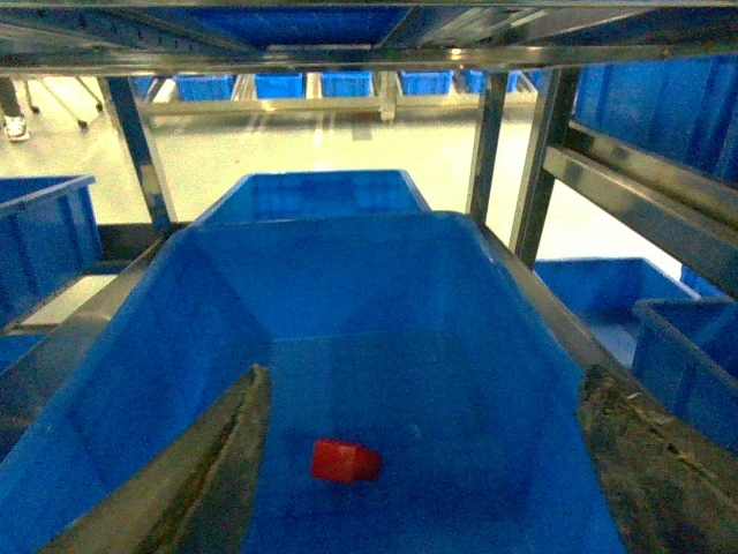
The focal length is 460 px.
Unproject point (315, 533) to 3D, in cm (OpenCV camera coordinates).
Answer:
(-4.9, 20.0, 37.7)

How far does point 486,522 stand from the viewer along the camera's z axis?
380 mm

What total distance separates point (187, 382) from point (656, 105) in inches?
29.70

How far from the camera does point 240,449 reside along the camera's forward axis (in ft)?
0.25

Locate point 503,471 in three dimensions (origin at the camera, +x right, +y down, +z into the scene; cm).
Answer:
(11.3, 16.1, 40.7)

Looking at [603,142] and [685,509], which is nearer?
[685,509]

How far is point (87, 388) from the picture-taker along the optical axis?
300mm

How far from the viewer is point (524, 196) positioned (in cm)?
92.0

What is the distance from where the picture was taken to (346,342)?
0.60 metres

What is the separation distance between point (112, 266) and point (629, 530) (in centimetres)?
109.4

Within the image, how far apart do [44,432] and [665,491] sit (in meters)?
0.30

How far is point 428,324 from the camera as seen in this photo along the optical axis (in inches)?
23.95

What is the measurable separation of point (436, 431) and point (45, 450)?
1.066ft

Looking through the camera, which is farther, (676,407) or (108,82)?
(108,82)

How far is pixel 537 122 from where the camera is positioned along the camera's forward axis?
85.1 cm

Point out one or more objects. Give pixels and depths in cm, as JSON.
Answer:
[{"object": "red block", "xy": [345, 461], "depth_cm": 39.0}]

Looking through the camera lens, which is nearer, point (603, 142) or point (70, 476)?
point (70, 476)

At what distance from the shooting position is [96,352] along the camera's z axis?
1.073 ft
